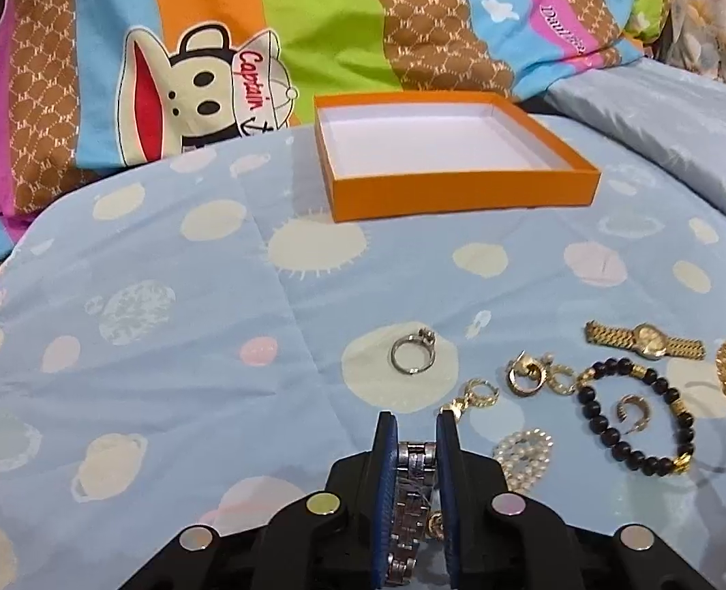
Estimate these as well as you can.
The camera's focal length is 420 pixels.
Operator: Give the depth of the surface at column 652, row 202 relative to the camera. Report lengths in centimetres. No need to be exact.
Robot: around 31 cm
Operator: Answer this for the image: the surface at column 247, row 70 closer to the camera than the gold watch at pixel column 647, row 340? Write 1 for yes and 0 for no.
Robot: 0
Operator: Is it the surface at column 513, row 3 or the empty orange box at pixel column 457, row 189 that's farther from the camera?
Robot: the surface at column 513, row 3
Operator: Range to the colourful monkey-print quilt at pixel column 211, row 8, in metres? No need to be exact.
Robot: around 0.39 m
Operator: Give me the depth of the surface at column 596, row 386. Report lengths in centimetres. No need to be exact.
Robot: around 18 cm
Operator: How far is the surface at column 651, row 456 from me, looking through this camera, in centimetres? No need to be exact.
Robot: around 14 cm
